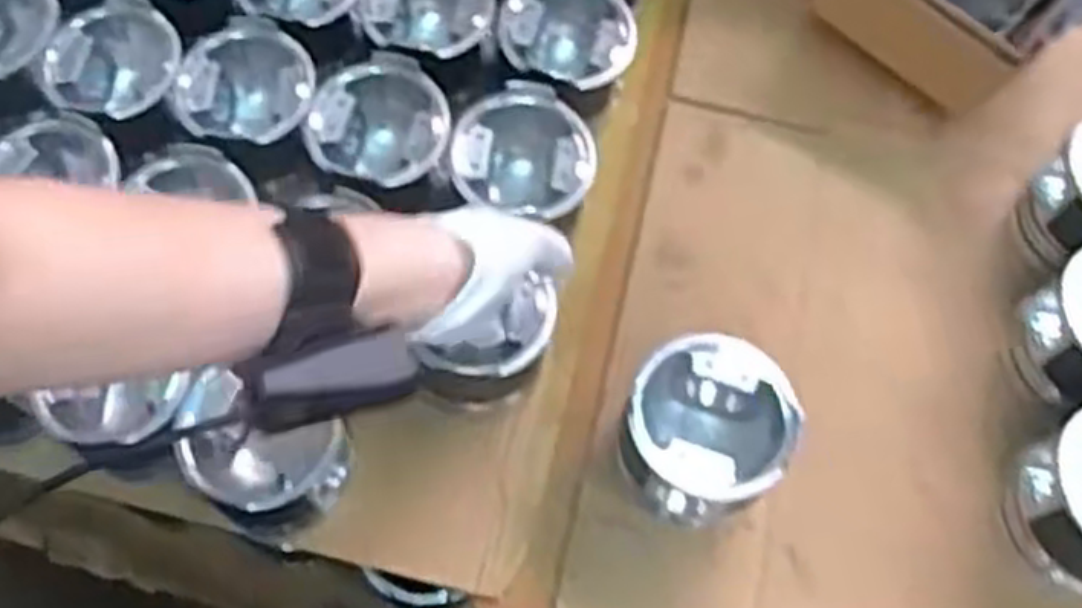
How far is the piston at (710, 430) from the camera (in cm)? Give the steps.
Endpoints: (703, 333), (703, 525)
Physical size ≈ 12.2 cm
Apparent size = 525 - 333 = 192 px
Focal length ≈ 1080 px
Distance = focal length · physical size / apparent size = 1080 · 12.2 / 192 = 68.6 cm
